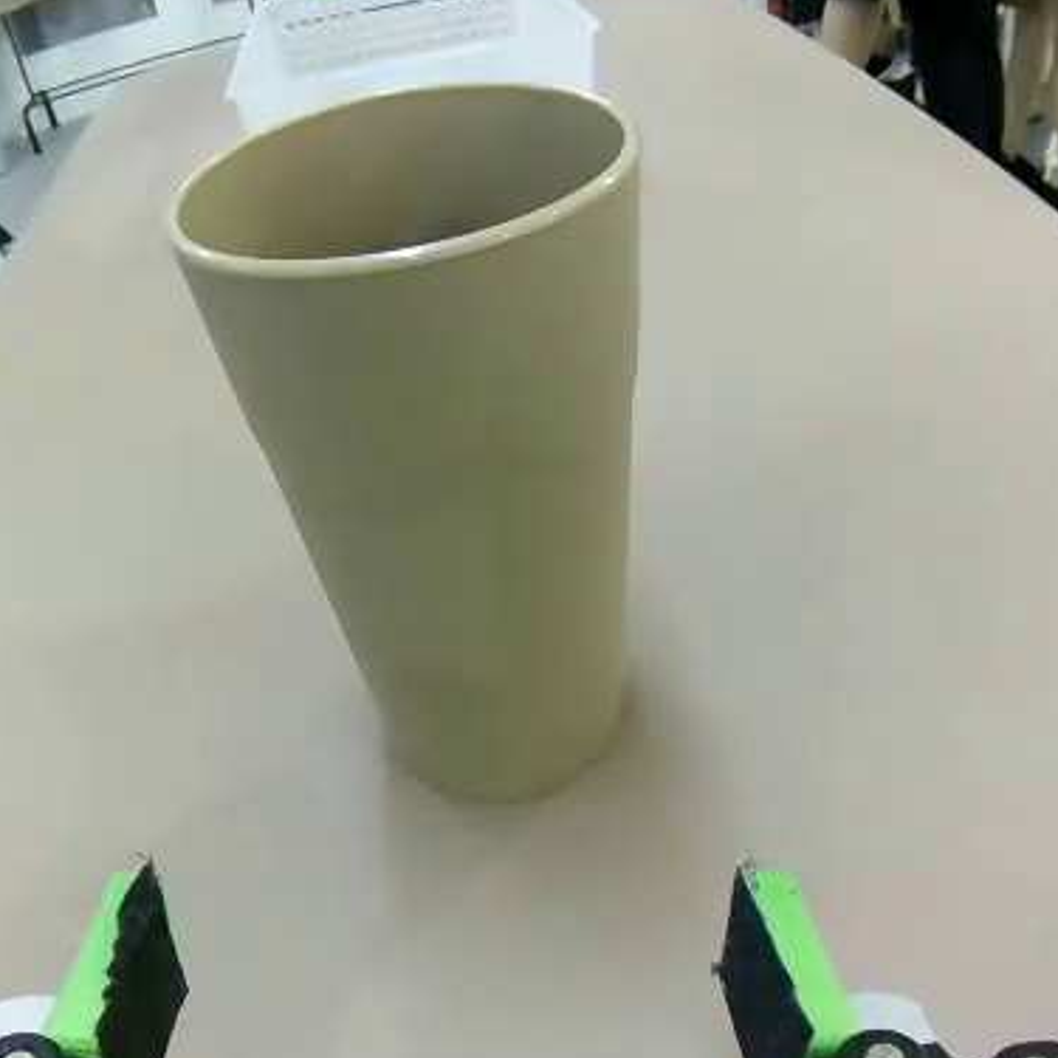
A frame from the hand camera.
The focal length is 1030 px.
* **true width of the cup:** 7.1 cm
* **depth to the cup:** 16.7 cm
